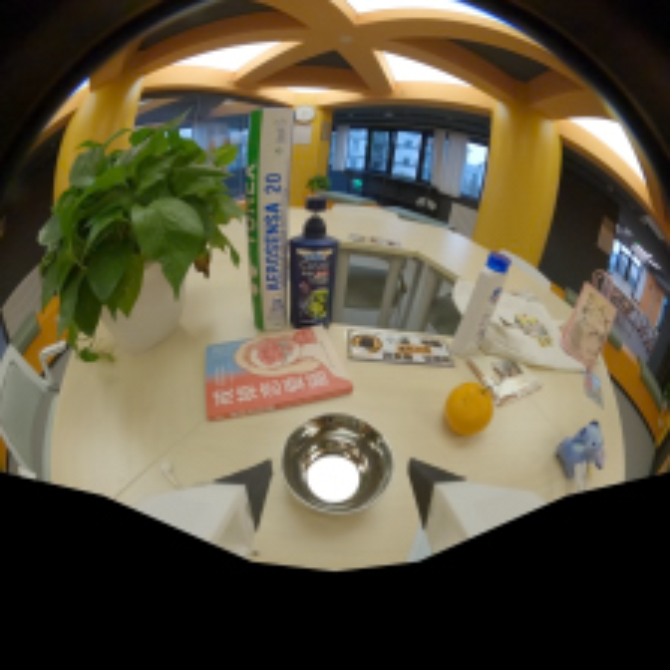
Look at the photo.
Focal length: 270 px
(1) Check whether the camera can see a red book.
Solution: yes
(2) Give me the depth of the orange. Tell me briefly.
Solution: I'd estimate 30.0 cm.
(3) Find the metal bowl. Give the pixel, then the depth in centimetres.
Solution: (336, 465), 27.4 cm
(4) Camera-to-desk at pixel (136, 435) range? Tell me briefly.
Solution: The depth is 26.5 cm.
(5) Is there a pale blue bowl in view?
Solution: no
